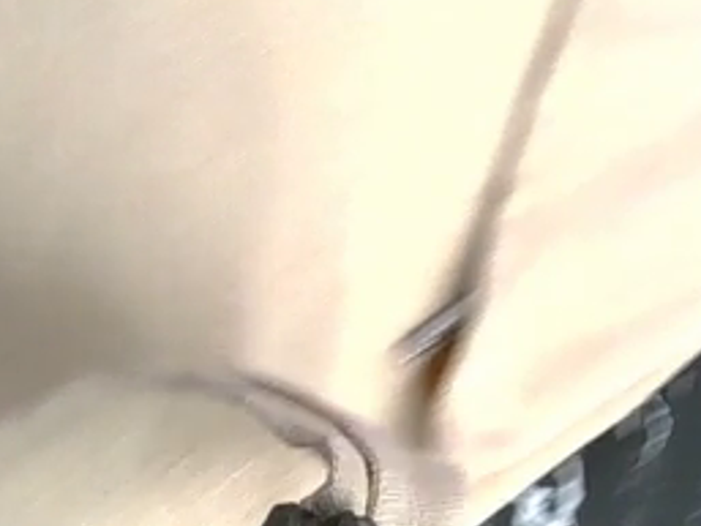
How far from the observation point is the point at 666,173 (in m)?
0.308

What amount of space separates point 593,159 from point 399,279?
69mm

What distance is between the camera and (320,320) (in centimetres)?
24.8

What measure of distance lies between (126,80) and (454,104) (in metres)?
0.084

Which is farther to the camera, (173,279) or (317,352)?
(317,352)

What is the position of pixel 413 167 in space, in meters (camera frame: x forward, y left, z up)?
(0.258, -0.015, 0.022)

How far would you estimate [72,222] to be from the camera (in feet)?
0.693

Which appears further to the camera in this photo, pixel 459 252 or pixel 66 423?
pixel 459 252

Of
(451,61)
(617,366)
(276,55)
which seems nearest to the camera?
(276,55)

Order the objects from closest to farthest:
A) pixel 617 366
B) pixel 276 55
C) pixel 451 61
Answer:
pixel 276 55 → pixel 451 61 → pixel 617 366

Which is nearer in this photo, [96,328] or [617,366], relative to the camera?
[96,328]

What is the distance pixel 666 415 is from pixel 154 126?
19.3cm

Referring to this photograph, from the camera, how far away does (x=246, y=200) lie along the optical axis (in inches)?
9.19

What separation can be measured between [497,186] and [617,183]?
0.141 ft

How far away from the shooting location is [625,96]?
0.968 feet

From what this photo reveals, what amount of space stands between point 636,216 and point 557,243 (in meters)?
0.031

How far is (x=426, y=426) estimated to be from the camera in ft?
0.878

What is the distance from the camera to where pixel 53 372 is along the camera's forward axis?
213mm

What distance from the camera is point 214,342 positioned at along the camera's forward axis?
9.15 inches

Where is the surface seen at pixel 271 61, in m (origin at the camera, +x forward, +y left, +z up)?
(0.233, 0.017, 0.042)

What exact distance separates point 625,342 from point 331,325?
0.094m

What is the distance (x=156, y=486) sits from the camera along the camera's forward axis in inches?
8.65

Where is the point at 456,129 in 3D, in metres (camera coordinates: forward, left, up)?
(0.264, -0.026, 0.032)
